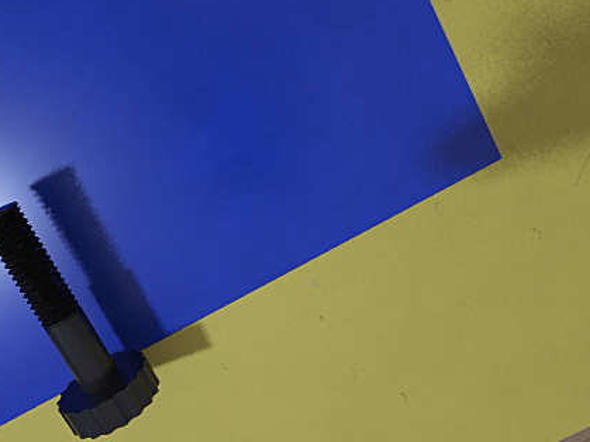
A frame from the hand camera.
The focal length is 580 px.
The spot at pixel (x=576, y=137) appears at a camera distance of 0.22 m.
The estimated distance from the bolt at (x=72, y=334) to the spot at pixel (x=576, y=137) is 0.20 m.
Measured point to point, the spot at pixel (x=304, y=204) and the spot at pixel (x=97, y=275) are 0.09 m apart.
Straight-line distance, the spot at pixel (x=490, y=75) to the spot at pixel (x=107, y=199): 0.15 m.
